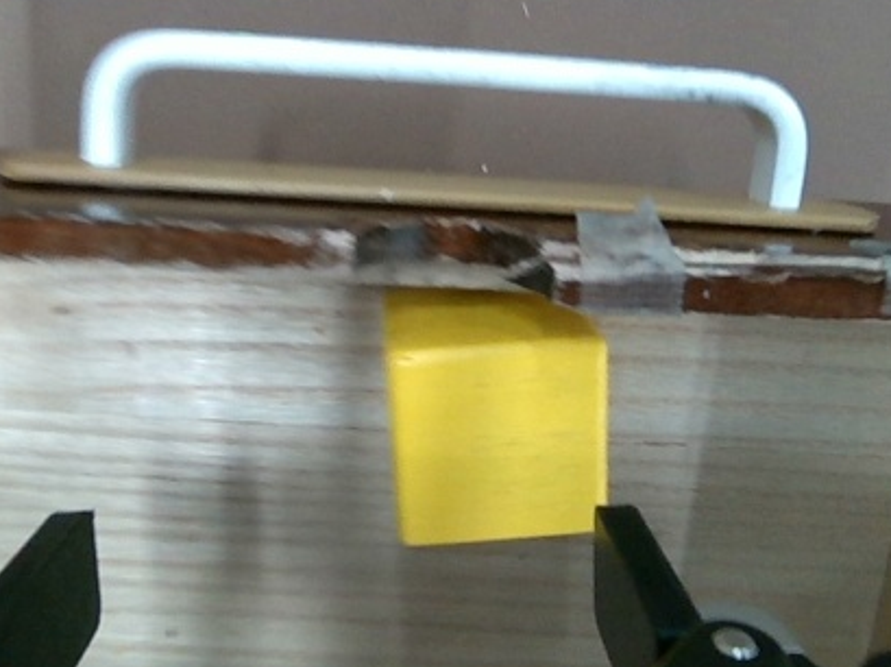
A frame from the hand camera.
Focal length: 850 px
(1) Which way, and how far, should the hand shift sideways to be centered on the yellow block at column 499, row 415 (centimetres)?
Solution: 3.3 centimetres right
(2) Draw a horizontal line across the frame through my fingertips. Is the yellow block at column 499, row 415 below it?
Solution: no
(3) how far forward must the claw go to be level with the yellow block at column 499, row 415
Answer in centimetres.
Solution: 2.5 centimetres
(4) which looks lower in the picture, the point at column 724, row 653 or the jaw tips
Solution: the point at column 724, row 653
